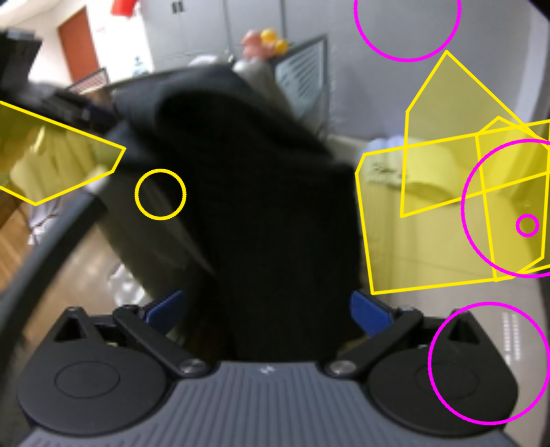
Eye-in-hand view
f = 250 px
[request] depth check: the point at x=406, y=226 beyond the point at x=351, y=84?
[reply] No.
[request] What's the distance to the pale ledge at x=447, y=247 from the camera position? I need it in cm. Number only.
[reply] 60.8
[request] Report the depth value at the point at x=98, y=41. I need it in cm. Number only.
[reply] 183.7
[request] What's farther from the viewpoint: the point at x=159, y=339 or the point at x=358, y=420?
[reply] point at x=159, y=339
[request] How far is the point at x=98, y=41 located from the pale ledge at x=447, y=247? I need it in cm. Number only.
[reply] 351.3
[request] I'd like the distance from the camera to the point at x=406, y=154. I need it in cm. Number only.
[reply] 85.0
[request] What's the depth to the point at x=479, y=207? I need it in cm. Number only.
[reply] 70.0
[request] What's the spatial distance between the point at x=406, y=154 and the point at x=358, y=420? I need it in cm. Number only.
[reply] 101.4
